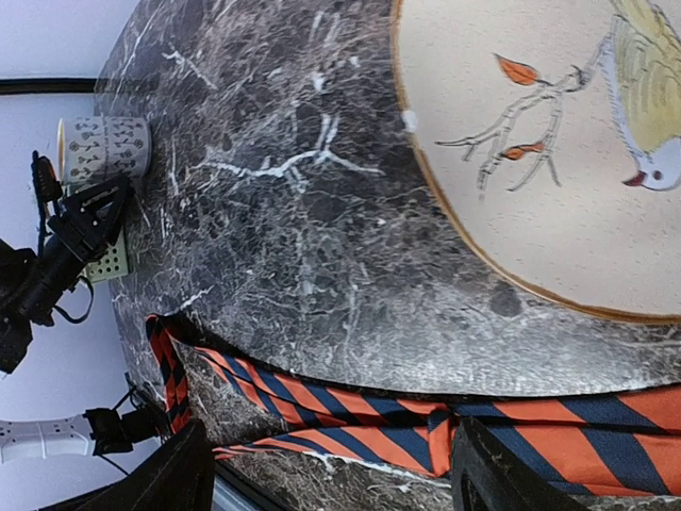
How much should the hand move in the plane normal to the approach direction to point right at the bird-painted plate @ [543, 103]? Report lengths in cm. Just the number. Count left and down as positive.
(-8.5, -9.0)

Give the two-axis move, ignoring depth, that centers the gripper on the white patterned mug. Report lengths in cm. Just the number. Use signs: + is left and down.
(27.8, -4.7)

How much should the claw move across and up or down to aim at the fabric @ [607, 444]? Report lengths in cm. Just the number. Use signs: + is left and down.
(-12.5, 4.0)

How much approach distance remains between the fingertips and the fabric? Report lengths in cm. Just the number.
0.7

